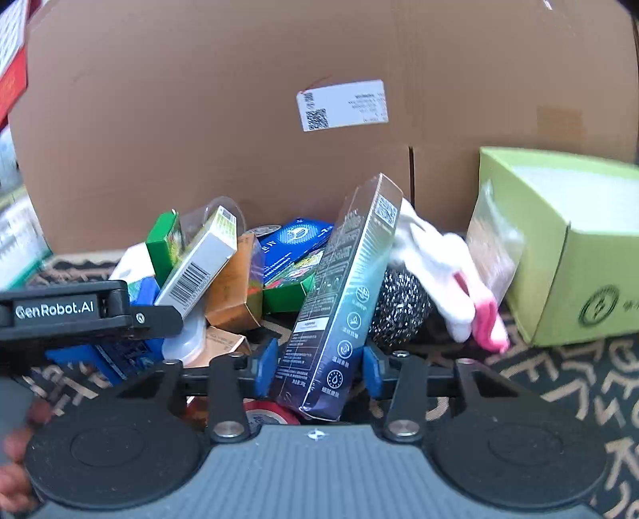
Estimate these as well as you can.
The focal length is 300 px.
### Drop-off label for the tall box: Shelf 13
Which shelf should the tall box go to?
Shelf 13

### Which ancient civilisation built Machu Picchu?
The Inca

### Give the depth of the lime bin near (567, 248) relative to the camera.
roughly 11.7cm

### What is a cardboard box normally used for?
Storing or shipping things

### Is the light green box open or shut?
The light green box is open.

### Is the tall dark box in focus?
Yes, it looks fairly sharp and its printed icons are clear.

